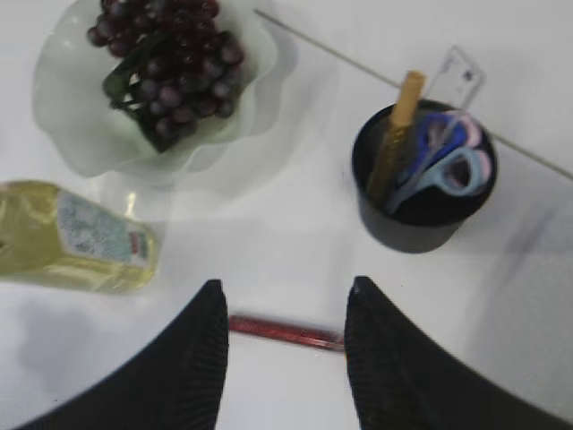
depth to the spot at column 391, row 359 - 7.9 cm.
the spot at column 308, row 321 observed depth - 34.5 cm.
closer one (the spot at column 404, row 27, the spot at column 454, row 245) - The spot at column 454, row 245.
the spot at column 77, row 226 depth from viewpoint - 28.3 cm.
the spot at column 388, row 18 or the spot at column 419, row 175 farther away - The spot at column 388, row 18.
